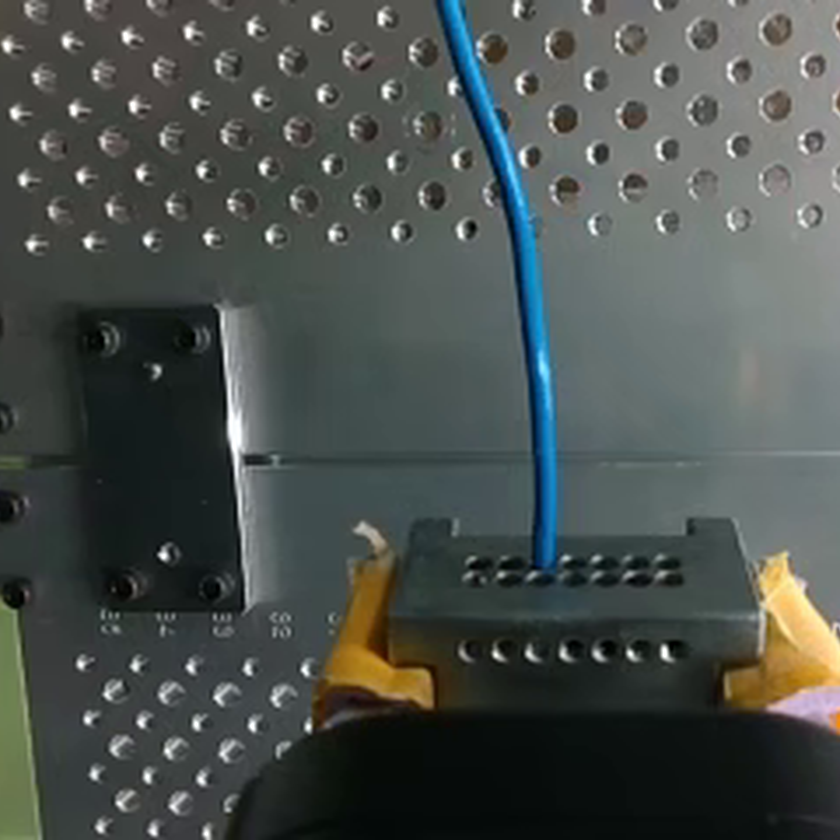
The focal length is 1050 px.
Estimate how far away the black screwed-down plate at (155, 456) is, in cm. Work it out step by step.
Actual size ≈ 9.8 cm
Edge pixels: (148, 310), (163, 610)
Size in pixels = √((163 − 148)² + (610 − 310)²) = 300 px
Depth = focal length × actual size / size in pixels = 1050 × 9.8 / 300 = 34.3 cm
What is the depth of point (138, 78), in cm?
32.0
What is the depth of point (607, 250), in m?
0.310
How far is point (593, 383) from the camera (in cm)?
31.8
